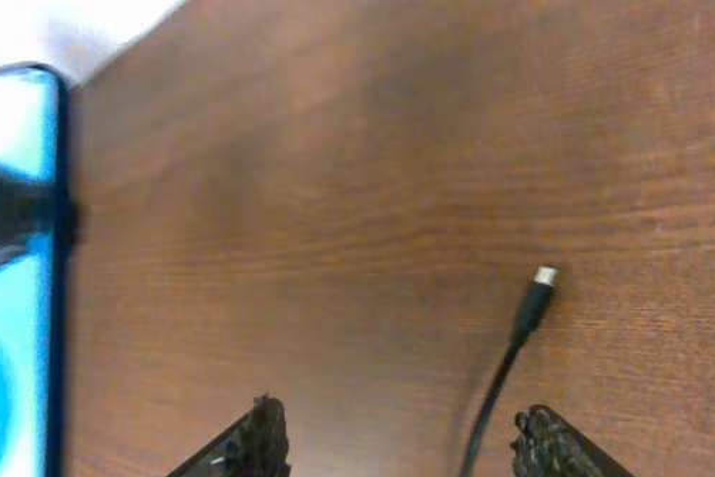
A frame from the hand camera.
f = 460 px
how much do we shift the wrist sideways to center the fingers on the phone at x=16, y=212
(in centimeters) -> 10.8 centimeters to the left.
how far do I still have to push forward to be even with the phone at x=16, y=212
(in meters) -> 0.047 meters.
